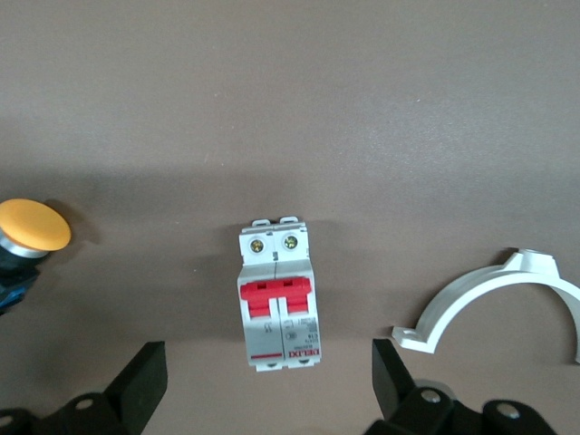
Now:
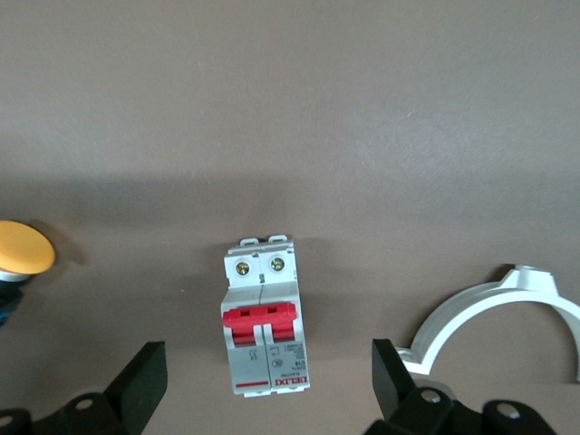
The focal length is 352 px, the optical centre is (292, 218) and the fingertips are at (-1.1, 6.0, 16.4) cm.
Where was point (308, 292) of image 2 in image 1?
[319, 271]
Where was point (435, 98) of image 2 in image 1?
[444, 84]
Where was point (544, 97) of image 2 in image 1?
[550, 84]
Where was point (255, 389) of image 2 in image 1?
[269, 361]
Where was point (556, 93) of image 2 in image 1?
[563, 81]
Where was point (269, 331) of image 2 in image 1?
[284, 304]
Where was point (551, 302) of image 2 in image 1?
[552, 284]
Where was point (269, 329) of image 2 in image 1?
[284, 303]
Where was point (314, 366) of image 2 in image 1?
[324, 343]
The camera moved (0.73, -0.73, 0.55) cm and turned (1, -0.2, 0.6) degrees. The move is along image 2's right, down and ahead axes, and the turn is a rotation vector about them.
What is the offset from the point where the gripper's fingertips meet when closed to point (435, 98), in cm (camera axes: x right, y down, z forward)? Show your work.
Match in image 1: (444, 84)
Lens distortion: small
With the camera's turn undone = (444, 84) rotated by (-1, 0.2, -0.6) degrees = (443, 89)
Shift in y = 89 - 98 = -9 px, too small to triangulate
Depth by eye ~ 20.3 cm
Right of the camera = (x - centre x) * depth / focal length = (435 - 292) * 20.3 / 352 = 8.2 cm
Down from the camera = (y - centre y) * depth / focal length = (98 - 218) * 20.3 / 352 = -6.9 cm
From the fingertips = (right, down, depth) - fingertips = (8.2, -6.9, 20.3) - (-1.1, 6.0, 16.4) = (9.3, -12.9, 3.9) cm
Between the fingers? no
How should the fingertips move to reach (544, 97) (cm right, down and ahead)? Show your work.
Match in image 1: (550, 84)
Lens distortion: small
With the camera's turn undone = (550, 84) rotated by (-1, 0.2, -0.6) degrees = (549, 88)
Shift in y = 88 - 97 = -9 px, too small to triangulate
Depth by eye ~ 20.4 cm
Right of the camera ~ 14.8 cm
Down from the camera ~ -7.1 cm
From the fingertips = (right, down, depth) - fingertips = (14.8, -7.1, 20.4) - (-1.1, 6.0, 16.4) = (15.9, -13.1, 4.0) cm
Between the fingers? no
